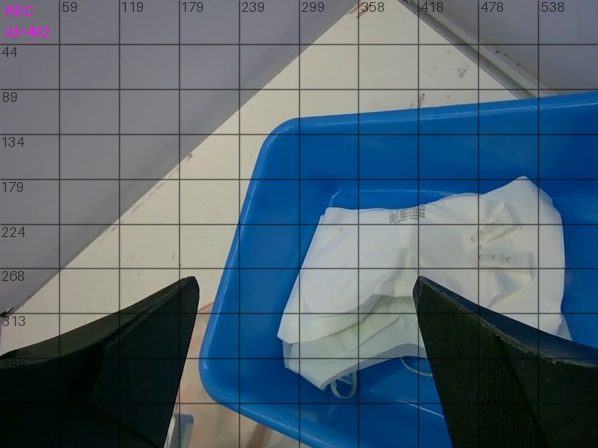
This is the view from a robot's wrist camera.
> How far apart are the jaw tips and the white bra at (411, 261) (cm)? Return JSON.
{"estimate_cm": 23.5}
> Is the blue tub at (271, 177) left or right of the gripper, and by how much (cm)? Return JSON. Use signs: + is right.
{"right_cm": -3.9}
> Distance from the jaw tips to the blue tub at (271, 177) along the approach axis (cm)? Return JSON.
{"estimate_cm": 23.6}
